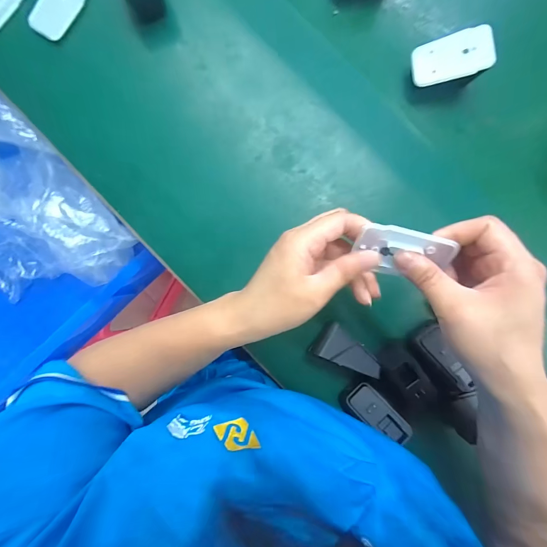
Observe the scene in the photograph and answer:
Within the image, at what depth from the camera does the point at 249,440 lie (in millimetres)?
191

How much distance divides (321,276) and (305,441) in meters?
0.116

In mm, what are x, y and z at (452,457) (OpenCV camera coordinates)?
(183, 189, 318)

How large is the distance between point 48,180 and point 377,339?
1.304 ft

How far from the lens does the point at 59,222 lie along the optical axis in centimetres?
30.4

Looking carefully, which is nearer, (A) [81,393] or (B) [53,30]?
(A) [81,393]

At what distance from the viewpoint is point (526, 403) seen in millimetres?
187

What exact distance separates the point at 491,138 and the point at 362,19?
0.657ft

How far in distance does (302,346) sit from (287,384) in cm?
4.5

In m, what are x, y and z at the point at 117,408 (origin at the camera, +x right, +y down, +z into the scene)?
(-0.130, 0.112, 0.244)

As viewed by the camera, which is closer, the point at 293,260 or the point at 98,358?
the point at 293,260

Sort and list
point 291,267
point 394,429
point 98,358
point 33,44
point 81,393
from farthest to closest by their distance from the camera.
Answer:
point 33,44, point 394,429, point 98,358, point 81,393, point 291,267

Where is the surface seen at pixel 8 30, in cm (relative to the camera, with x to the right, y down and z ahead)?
(-30.3, -27.7, 33.0)

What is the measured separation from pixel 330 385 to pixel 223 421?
0.159 meters

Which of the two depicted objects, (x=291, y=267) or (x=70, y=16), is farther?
(x=70, y=16)

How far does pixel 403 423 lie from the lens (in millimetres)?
296

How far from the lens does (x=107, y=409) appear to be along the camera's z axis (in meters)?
0.237

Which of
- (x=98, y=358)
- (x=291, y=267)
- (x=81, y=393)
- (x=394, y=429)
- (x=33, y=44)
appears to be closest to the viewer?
(x=291, y=267)

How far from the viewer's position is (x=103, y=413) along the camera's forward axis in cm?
23.4

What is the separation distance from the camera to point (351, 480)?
0.641ft

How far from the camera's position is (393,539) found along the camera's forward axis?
17.4 centimetres

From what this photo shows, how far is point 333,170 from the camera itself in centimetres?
33.0

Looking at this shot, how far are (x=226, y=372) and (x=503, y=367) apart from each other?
28.9cm
